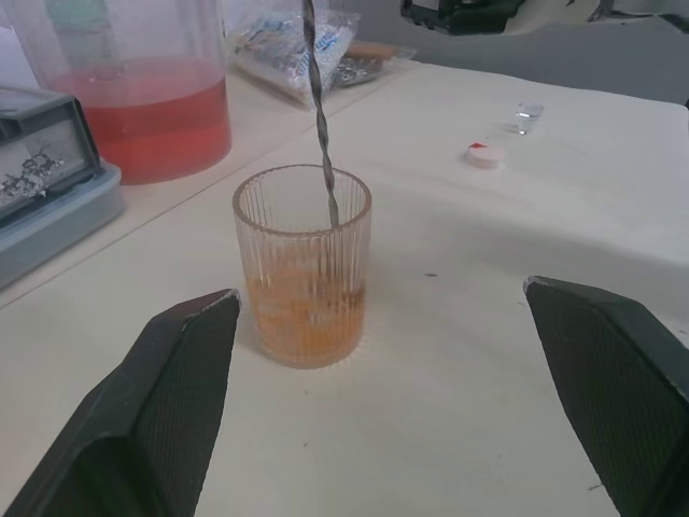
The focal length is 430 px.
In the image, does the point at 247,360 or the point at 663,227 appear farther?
the point at 663,227

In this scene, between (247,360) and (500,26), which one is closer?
(500,26)

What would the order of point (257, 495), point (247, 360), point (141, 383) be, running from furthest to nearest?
point (247, 360) > point (257, 495) > point (141, 383)

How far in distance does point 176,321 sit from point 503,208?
0.344m

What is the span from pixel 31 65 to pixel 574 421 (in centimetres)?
44.9

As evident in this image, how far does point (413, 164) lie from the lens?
1.414ft

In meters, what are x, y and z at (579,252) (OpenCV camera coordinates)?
(0.182, -0.005, 0.317)

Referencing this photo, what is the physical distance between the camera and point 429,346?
250mm

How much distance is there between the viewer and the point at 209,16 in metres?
0.377

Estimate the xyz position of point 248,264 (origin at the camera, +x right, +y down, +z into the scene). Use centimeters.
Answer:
(-5.0, 0.3, 23.0)

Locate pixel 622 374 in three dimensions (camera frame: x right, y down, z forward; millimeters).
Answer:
(45, 18, 67)

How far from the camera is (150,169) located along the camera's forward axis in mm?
389

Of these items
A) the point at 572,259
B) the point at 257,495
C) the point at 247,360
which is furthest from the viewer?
the point at 572,259

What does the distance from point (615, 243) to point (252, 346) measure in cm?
28.4

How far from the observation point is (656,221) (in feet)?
1.147

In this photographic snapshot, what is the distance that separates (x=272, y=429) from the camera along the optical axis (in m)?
0.209

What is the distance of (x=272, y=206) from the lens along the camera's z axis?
9.49 inches

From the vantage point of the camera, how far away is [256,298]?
240 mm

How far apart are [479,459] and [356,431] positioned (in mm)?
59

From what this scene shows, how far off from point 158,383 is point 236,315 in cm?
3.6

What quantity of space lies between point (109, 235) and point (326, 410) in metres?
0.236

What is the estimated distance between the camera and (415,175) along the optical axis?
413mm

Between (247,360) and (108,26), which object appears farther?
(108,26)
